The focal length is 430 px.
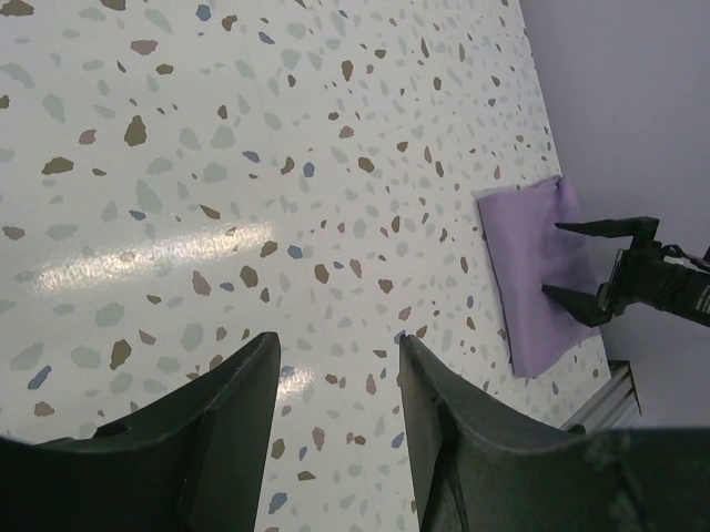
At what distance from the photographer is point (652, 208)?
0.654 m

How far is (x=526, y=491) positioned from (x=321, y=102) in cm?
42.8

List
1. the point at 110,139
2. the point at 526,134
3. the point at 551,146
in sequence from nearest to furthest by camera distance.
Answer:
the point at 110,139 < the point at 526,134 < the point at 551,146

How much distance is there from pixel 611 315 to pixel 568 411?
166 millimetres

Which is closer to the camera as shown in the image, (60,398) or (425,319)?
(60,398)

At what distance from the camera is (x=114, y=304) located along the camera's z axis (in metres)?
0.300

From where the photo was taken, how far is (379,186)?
1.507 ft

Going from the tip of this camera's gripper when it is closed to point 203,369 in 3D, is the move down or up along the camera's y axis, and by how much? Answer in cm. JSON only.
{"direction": "down", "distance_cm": 5.2}

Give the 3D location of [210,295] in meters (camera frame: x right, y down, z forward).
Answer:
(-0.120, 0.020, 0.340)

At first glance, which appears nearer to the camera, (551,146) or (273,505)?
(273,505)

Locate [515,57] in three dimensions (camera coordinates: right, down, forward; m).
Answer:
(0.234, -0.326, 0.656)

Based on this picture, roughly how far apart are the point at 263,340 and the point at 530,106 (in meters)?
0.666

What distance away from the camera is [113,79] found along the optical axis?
1.035ft

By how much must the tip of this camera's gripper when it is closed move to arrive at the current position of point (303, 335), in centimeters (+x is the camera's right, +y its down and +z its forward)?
(-4.4, 3.4, 23.7)

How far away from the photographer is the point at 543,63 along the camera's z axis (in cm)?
72.0

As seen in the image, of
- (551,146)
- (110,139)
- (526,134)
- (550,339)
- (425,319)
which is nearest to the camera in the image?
(110,139)

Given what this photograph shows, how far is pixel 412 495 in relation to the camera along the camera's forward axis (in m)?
0.436

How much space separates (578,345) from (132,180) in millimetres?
640

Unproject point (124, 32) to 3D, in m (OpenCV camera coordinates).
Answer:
(-0.180, -0.180, 0.324)

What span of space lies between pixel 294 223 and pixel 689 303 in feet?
1.438

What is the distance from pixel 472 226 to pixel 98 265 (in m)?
0.409

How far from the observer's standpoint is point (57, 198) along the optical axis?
0.940ft

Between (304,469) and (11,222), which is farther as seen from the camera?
(304,469)

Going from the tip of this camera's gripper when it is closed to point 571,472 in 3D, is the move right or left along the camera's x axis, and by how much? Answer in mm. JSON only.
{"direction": "right", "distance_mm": 27}

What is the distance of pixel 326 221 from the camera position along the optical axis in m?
0.414

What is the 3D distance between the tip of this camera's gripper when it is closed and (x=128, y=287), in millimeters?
224

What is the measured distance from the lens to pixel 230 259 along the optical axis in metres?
0.353
